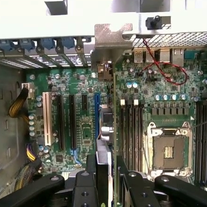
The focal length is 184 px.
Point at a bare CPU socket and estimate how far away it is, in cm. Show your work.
Location: (169, 149)
Edge pixels: (168, 169), (169, 136)
Apparent span = sqrt((169 - 168)^2 + (169 - 136)^2) = 33 px
Physical span: about 5.5 cm
Depth = focal length * physical span / apparent span = 184 * 5.5 / 33 = 30.7 cm
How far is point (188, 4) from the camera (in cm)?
30.2
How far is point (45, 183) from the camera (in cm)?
9.6
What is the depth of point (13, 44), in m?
0.18
